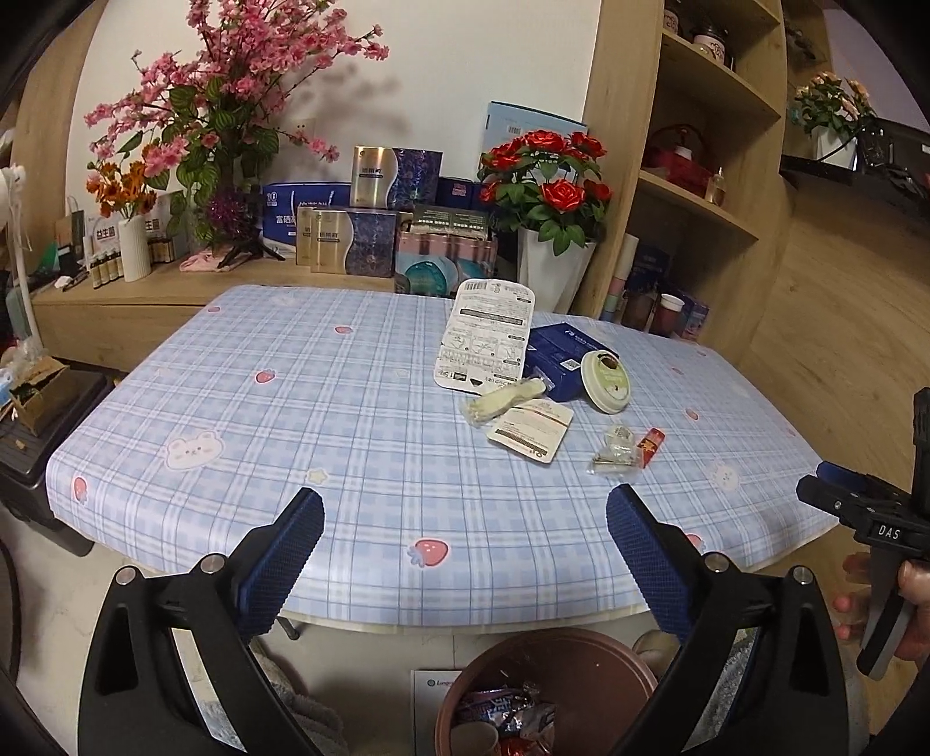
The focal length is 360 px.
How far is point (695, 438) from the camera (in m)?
0.43
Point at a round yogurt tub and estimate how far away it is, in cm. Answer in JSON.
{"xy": [606, 381], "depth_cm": 43.5}
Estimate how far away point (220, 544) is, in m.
0.21
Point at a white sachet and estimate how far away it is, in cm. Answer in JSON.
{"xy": [529, 434], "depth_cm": 36.3}
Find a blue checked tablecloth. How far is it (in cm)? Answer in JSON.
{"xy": [349, 407], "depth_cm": 37.3}
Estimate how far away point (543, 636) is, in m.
0.33
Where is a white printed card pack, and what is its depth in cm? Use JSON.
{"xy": [486, 332], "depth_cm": 46.4}
